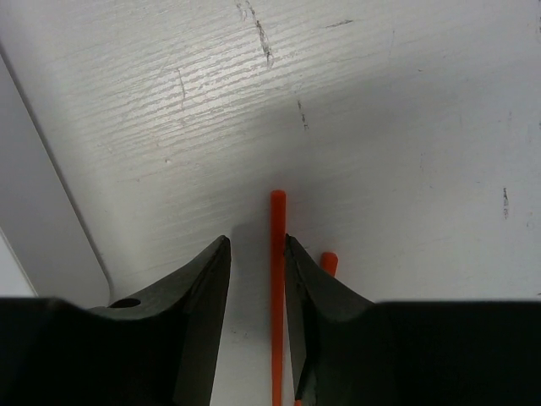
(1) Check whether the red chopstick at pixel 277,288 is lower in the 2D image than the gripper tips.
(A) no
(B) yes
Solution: B
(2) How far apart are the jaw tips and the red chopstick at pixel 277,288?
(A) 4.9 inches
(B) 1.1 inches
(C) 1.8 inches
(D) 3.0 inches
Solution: B
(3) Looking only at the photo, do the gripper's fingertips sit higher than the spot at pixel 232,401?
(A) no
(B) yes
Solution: B
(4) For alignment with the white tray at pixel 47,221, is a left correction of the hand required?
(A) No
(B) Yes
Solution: B
